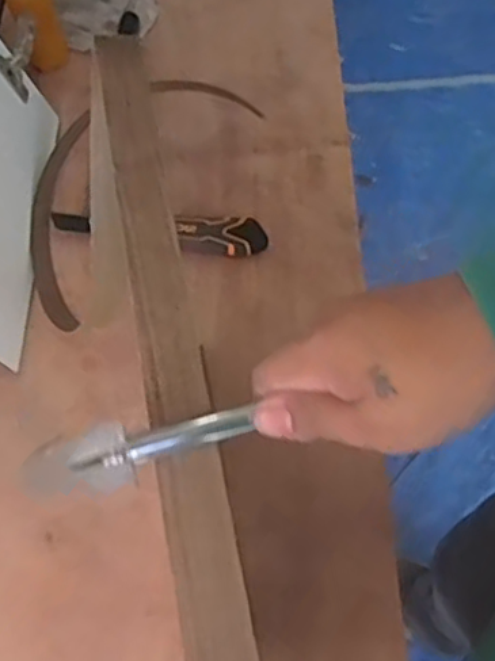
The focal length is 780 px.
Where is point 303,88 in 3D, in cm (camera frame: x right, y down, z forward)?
(7.0, -30.5, 96.3)

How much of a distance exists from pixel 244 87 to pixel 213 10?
15.5 centimetres

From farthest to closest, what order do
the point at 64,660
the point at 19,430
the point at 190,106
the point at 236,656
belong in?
1. the point at 190,106
2. the point at 19,430
3. the point at 64,660
4. the point at 236,656

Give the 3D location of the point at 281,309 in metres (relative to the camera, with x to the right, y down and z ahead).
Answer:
(0.037, -0.023, 0.850)

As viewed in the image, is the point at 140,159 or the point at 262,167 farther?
the point at 262,167

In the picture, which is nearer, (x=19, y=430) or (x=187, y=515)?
(x=187, y=515)

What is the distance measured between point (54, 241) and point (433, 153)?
3.572 ft

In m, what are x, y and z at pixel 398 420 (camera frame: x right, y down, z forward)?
(0.062, 0.037, 0.323)

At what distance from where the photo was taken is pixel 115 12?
1044 millimetres

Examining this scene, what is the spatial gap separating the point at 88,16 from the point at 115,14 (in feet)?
0.121

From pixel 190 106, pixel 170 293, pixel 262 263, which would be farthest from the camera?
pixel 190 106

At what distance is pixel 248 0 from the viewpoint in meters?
1.051

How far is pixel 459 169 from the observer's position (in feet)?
5.574

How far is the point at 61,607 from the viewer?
27.68 inches

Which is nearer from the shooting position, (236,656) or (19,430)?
(236,656)

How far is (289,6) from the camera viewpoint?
3.435 ft

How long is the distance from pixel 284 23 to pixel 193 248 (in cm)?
38.2

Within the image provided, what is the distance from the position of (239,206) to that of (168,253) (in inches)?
19.67

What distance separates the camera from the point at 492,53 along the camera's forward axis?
1862mm

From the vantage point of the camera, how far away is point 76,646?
0.687 metres

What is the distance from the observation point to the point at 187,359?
1.264 feet

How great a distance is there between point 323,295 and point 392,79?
3.744ft

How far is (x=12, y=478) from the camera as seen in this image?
747 millimetres
